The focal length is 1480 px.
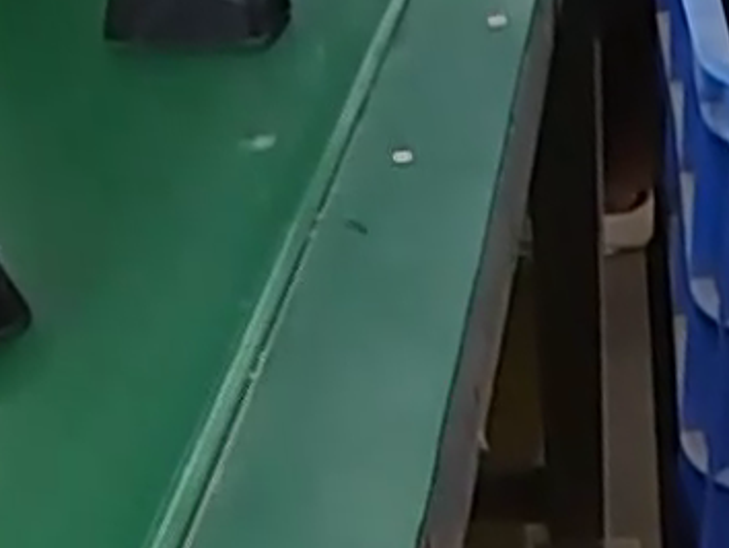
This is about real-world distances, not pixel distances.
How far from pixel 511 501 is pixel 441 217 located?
33.94 inches

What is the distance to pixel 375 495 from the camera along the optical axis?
1.104 ft

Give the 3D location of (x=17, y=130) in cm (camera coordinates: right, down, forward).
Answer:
(-28.7, -11.8, 124.1)

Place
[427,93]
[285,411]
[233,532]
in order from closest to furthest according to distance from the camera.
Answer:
[233,532]
[285,411]
[427,93]

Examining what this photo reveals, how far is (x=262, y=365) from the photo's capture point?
15.29 inches

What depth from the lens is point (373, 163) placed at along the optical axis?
0.469 meters

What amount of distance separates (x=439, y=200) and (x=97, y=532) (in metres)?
0.163

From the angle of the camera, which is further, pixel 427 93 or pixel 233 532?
pixel 427 93

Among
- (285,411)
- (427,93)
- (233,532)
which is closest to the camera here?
(233,532)

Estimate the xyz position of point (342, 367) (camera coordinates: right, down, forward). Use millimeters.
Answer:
(-6, 24, 383)

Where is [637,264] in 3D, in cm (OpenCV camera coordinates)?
(32.2, -1.1, 173.9)

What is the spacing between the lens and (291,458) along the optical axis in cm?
35.4

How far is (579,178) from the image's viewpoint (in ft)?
3.688

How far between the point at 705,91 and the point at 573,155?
50.2 centimetres

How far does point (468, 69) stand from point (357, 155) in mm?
74

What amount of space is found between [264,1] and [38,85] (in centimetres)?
66.3

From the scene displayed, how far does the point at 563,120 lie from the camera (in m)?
1.060

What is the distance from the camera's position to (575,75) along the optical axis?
1021 mm

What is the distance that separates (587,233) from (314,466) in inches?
33.44

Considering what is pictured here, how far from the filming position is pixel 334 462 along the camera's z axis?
1.152ft

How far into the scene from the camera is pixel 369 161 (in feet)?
1.539

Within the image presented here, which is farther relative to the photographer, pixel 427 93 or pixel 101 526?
pixel 427 93
